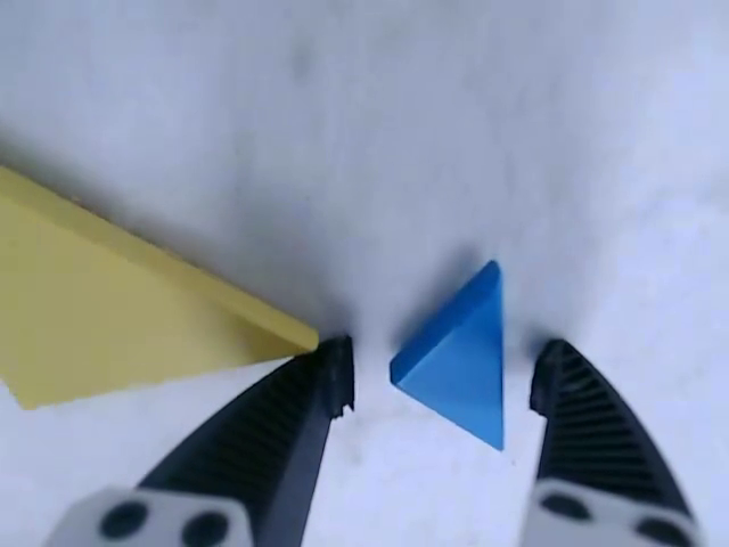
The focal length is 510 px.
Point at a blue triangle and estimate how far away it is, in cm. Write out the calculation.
Location: (465, 362)
Edge pixels: (394, 356), (502, 355)
Size in the image = √((502 − 394)² + (356 − 355)²) = 108 px
True size ≈ 2.7 cm
Depth = focal length × true size / size in the image = 510 × 2.7 / 108 = 12.8 cm
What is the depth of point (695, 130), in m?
0.108
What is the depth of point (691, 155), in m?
0.110
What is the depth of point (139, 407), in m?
0.140
